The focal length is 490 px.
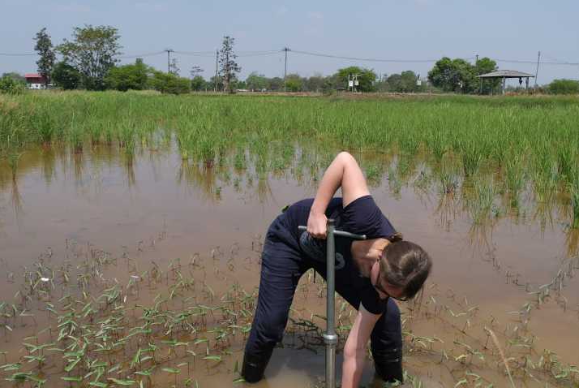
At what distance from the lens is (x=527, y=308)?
9.30ft

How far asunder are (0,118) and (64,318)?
6380 mm

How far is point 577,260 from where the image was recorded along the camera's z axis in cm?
358

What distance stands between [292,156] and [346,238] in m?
5.78

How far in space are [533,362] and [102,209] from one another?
12.8 ft

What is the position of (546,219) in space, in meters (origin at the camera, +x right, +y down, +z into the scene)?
(2.39, 0.24, 4.56)

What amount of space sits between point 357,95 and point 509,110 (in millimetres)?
17524

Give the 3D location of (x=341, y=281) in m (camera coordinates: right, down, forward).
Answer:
(0.22, 0.37, 2.08)

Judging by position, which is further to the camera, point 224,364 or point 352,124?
point 352,124

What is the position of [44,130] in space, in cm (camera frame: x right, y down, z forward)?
(-425, -110, 869)

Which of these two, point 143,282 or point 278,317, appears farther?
point 143,282

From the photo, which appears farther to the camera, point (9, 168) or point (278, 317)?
point (9, 168)

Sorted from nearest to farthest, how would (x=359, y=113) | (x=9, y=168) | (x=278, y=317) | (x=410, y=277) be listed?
1. (x=410, y=277)
2. (x=278, y=317)
3. (x=9, y=168)
4. (x=359, y=113)

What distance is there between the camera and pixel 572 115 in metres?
10.4

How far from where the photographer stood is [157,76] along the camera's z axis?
44173 millimetres

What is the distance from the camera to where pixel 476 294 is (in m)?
3.07

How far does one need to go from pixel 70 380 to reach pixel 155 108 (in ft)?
42.3

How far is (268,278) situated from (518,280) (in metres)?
1.97

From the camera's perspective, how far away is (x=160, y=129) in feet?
36.1

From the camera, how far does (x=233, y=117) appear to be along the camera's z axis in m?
12.3

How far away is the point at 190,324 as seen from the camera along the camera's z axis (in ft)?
8.71

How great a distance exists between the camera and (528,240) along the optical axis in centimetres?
403

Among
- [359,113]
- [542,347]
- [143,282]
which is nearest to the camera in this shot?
[542,347]
